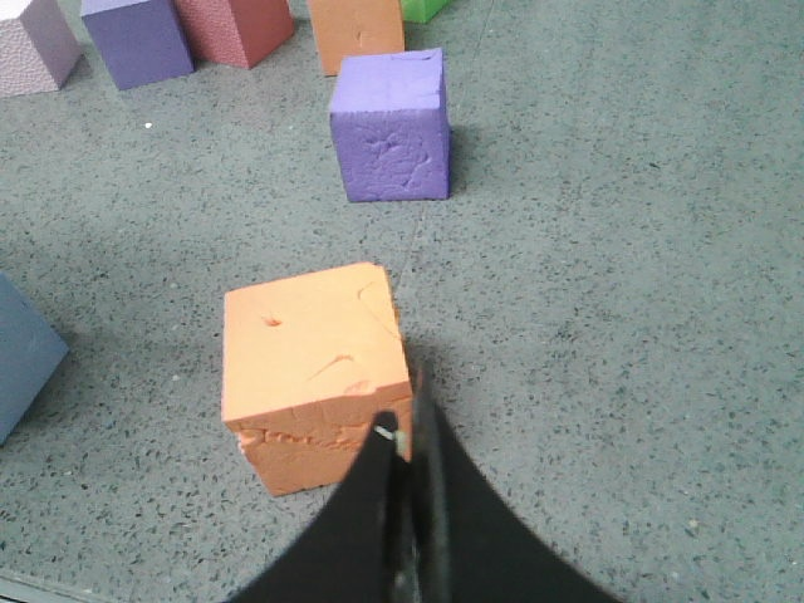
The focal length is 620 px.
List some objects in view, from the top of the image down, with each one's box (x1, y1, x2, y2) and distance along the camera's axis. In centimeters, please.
1. purple cube: [82, 0, 193, 89], 46.4 cm
2. orange cube: [308, 0, 405, 75], 43.6 cm
3. purple cube: [330, 49, 450, 201], 32.0 cm
4. orange cube: [222, 263, 412, 495], 21.5 cm

